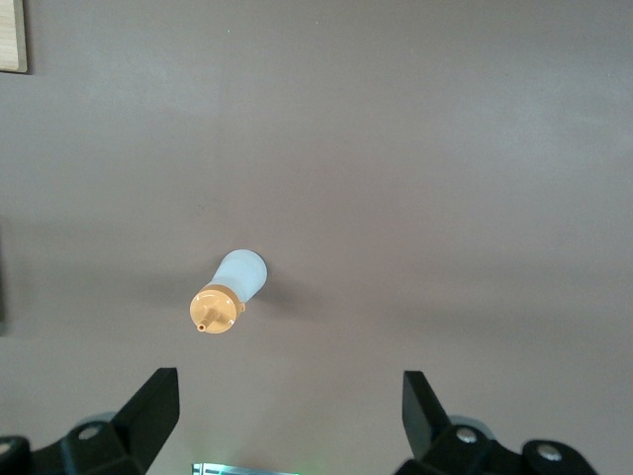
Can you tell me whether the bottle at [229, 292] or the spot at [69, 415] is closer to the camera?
bottle at [229, 292]
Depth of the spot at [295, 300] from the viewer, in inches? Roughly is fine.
23
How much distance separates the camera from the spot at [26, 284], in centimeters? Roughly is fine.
60
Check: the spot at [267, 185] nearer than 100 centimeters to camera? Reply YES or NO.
YES.
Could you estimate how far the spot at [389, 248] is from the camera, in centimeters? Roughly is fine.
56
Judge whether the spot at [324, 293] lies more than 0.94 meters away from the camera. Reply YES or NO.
NO.
